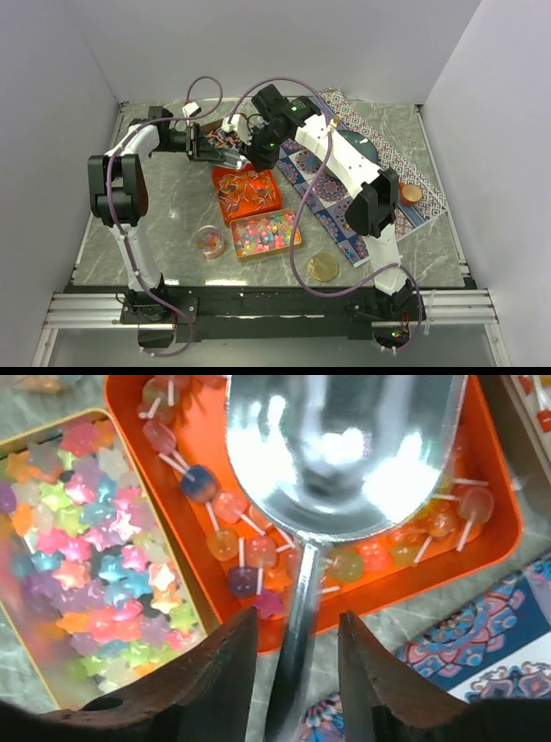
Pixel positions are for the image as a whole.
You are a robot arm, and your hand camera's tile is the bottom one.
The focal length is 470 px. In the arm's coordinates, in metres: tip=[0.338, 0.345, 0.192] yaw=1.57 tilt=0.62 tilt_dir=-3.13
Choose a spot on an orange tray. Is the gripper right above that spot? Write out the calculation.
Orange tray: pixel (492, 506)
Where the gripper would land: (296, 621)
Gap right in the image ~ 0.113 m
Gap up in the image ~ 0.017 m
Image right, in the arm's axes = (cos(yaw), sin(yaw)) = (cos(1.57), sin(1.57)) = (0.001, 1.000)
Image up, in the arm's axes = (-sin(yaw), cos(yaw)) = (-1.000, 0.001)
Move = gap right * image right + gap up * image up = 0.113 * (0.001, 1.000) + 0.017 * (-1.000, 0.001) = (-0.017, 0.113) m
New position = tip + move = (0.338, 0.345) + (-0.017, 0.113) = (0.321, 0.458) m
Length of the move = sqrt((-0.017)**2 + 0.113**2) = 0.114 m
Lined up (within 0.02 m)? 0.114 >= 0.02, so no
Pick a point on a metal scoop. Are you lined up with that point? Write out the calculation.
Metal scoop: pixel (351, 399)
Where the gripper would land: (296, 621)
Gap right in the image ~ 0.016 m
Gap up in the image ~ 0.066 m
Image right, in the arm's axes = (cos(yaw), sin(yaw)) = (cos(1.57), sin(1.57)) = (0.001, 1.000)
Image up, in the arm's axes = (-sin(yaw), cos(yaw)) = (-1.000, 0.001)
Move = gap right * image right + gap up * image up = 0.016 * (0.001, 1.000) + 0.066 * (-1.000, 0.001) = (-0.066, 0.016) m
New position = tip + move = (0.338, 0.345) + (-0.066, 0.016) = (0.272, 0.361) m
Length of the move = sqrt((-0.066)**2 + 0.016**2) = 0.068 m
Lined up (within 0.02 m)? 0.068 >= 0.02, so no
